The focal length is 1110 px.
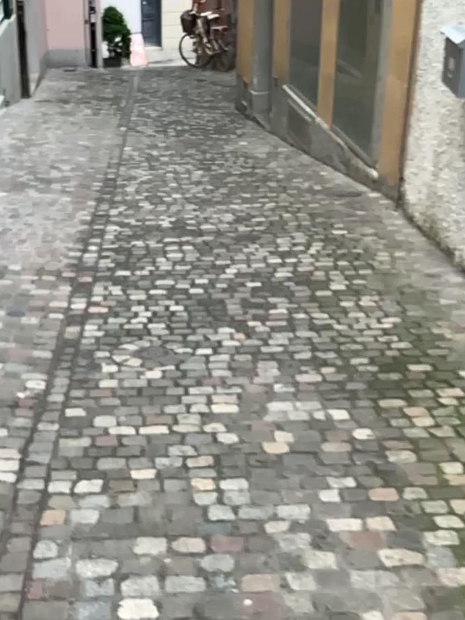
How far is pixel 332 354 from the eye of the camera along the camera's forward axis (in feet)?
15.5

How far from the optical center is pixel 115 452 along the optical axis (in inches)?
147

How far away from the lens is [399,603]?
283cm

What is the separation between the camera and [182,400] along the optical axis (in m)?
4.20

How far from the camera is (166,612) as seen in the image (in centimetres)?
278

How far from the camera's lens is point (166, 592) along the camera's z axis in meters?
2.88

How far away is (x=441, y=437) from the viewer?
3878 mm

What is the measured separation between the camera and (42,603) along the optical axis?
9.27 feet
